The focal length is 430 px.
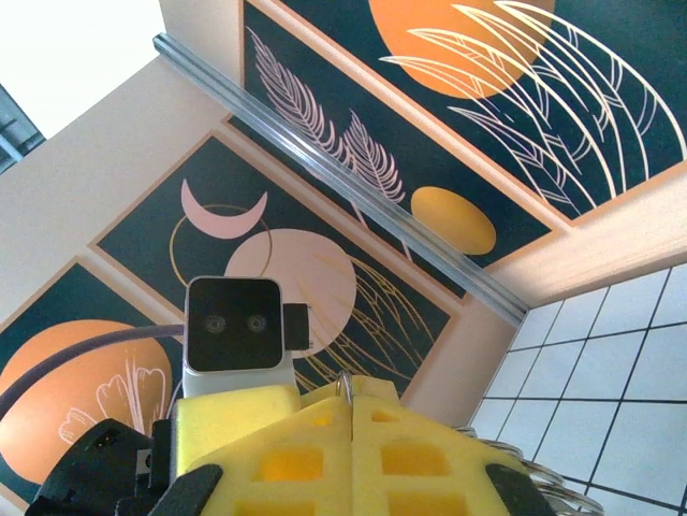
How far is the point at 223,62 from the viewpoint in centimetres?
83.6

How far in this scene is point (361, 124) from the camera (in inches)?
28.96

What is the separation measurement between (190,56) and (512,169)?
68.6 centimetres

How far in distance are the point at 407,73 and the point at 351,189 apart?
1.008ft

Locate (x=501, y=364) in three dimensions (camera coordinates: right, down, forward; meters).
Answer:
(0.292, 0.188, 0.777)

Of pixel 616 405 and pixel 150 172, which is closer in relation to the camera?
pixel 616 405

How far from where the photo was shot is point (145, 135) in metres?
0.831

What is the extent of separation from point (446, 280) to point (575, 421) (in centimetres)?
40.2

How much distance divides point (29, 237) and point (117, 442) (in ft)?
2.235

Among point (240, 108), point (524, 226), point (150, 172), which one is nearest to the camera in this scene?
point (524, 226)

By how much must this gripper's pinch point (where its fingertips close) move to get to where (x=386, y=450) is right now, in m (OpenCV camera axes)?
(0.005, -0.004, -0.025)

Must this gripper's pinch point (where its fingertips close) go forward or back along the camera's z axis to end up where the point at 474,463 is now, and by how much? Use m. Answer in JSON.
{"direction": "back", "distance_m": 0.030}

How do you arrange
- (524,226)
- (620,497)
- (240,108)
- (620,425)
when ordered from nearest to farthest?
(620,497) → (620,425) → (524,226) → (240,108)

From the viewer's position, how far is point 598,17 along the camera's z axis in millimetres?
403

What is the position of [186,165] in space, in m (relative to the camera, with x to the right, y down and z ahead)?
(-0.309, -0.192, 0.833)

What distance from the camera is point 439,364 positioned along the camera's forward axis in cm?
81.6

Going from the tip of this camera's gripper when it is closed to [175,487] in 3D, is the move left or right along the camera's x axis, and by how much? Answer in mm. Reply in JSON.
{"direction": "left", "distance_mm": 26}

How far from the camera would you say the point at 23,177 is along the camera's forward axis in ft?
2.481

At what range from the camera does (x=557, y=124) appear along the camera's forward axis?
0.514m

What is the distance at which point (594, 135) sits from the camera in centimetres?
49.8

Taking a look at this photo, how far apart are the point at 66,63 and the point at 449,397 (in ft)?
4.984

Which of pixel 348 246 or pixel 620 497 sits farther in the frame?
pixel 348 246

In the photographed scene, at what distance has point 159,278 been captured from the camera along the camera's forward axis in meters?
0.763

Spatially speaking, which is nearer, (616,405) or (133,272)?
(616,405)

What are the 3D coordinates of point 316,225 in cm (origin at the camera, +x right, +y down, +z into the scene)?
(-5.4, -7.5, 85.5)

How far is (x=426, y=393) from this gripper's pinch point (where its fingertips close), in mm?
748

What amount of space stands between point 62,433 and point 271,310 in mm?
673
